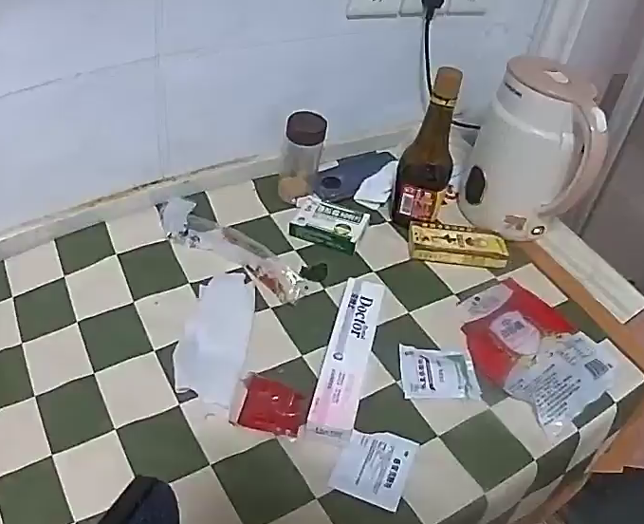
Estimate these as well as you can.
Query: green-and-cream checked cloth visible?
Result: Yes
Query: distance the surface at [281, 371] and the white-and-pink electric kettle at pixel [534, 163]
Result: 0.428 meters
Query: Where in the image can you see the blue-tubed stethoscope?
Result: The camera can't see the blue-tubed stethoscope from here.
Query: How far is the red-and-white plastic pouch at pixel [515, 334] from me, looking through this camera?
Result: 0.692 meters
